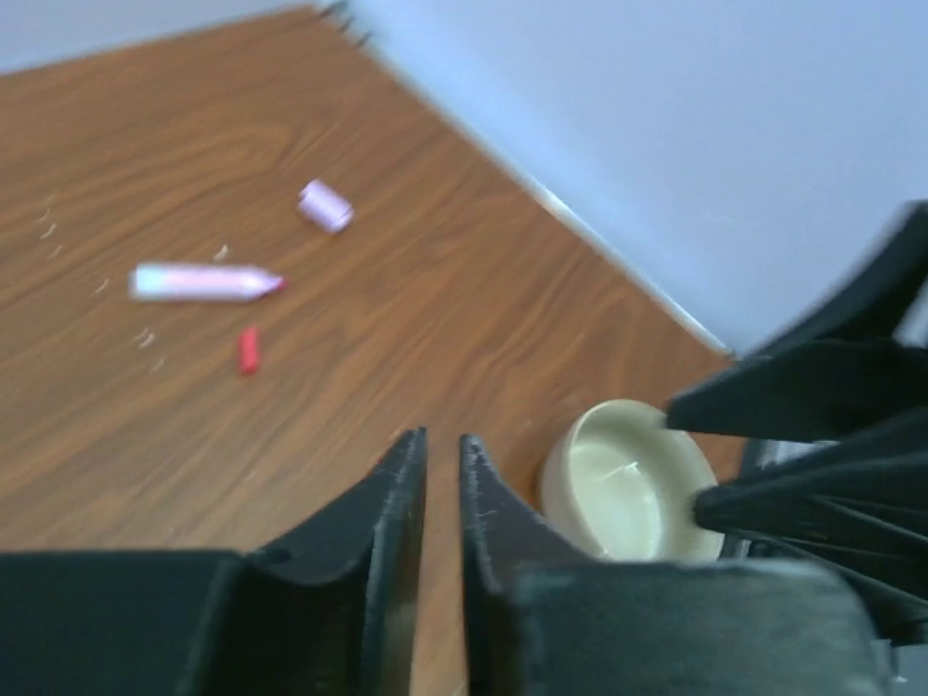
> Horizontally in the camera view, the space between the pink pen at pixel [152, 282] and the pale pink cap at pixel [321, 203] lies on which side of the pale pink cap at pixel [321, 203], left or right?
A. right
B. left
B
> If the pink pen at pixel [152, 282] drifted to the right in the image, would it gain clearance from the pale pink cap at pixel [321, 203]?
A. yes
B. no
B
